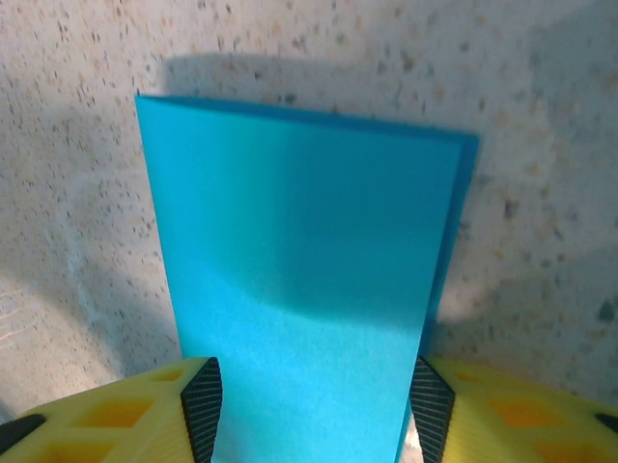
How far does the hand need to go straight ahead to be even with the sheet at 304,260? ~2 cm
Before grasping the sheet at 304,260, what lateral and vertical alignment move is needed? 0 cm left; 2 cm up
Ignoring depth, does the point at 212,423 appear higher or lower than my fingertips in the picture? lower
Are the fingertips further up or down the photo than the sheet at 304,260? down
